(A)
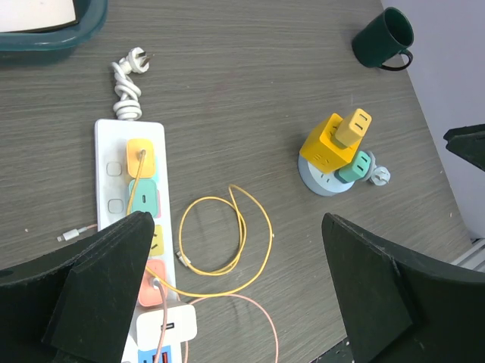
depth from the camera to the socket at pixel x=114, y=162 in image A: 33.2 cm
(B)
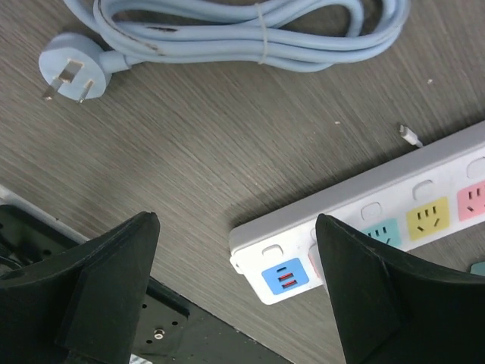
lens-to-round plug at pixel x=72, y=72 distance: 16.9 cm
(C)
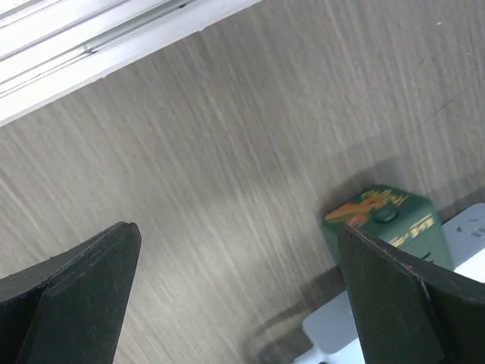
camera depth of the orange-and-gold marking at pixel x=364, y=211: 23.4 cm
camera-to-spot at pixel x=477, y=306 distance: 6.5 cm
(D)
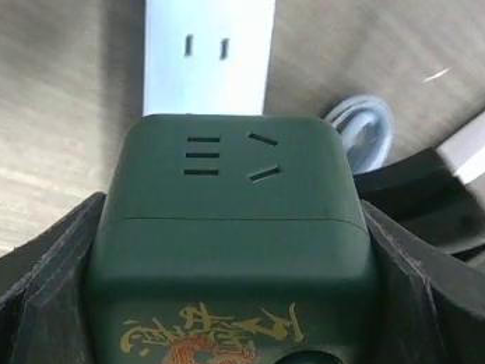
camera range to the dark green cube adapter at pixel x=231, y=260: 9.9 cm
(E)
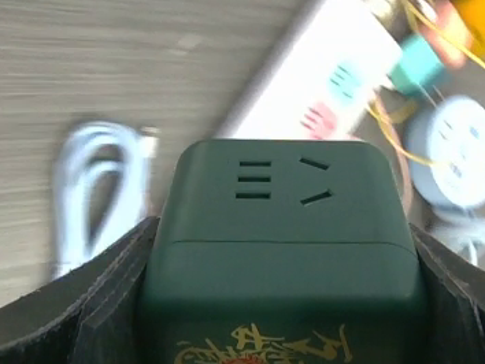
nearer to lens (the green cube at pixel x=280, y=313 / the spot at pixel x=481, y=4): The green cube at pixel x=280, y=313
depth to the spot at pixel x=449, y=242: 48.0 cm
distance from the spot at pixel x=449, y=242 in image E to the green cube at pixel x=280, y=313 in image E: 42.9 cm
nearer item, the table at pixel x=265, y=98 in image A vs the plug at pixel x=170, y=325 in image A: The plug
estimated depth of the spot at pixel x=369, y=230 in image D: 11.1 cm
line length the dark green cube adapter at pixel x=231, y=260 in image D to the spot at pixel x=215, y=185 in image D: 2.1 cm
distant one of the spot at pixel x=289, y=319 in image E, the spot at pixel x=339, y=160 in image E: The spot at pixel x=339, y=160 in image E
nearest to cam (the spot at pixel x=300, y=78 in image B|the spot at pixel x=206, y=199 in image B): The spot at pixel x=300, y=78 in image B
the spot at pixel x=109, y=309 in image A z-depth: 10.2 cm
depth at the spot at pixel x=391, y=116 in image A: 65.1 cm
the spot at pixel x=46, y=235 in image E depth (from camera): 35.1 cm
